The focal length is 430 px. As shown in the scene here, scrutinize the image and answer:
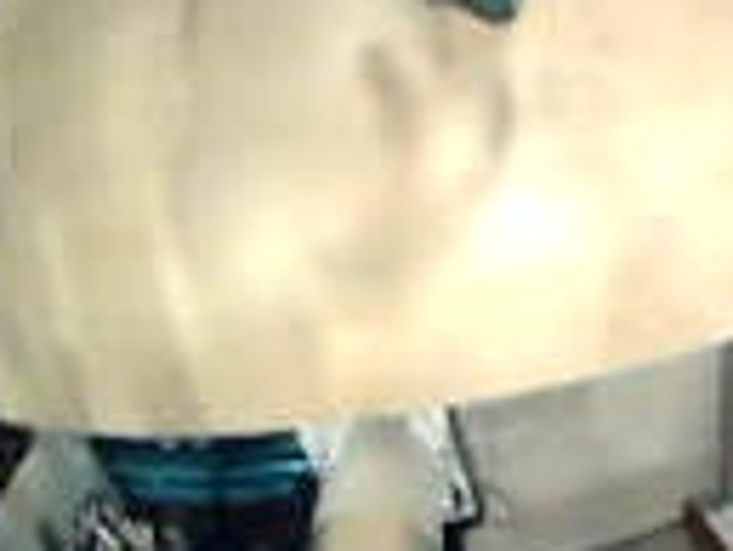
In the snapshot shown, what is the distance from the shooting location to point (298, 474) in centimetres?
49.6

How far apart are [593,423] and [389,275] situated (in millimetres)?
1175

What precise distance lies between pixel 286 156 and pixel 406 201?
9.3 cm

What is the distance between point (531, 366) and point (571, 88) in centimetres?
22.8

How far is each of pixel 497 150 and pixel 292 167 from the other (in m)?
0.15

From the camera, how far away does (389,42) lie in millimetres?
294

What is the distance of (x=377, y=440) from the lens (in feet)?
1.43

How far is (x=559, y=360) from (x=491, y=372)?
58 mm

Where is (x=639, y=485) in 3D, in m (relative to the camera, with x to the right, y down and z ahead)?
(0.859, 0.809, 1.271)

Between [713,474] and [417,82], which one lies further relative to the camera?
[713,474]

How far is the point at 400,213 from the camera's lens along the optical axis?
326 millimetres

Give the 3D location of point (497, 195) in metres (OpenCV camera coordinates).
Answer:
(0.091, -0.058, 0.307)

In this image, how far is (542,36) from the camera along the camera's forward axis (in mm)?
265

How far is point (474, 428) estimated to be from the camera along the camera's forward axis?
1.27 m

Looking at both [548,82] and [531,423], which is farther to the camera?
[531,423]

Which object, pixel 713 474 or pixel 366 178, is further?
pixel 713 474

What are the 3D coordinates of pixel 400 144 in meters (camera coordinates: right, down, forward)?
(0.020, -0.090, 0.312)

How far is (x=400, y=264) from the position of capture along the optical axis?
1.109ft

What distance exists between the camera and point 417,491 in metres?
0.39

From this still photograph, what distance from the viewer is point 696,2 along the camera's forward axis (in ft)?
0.73
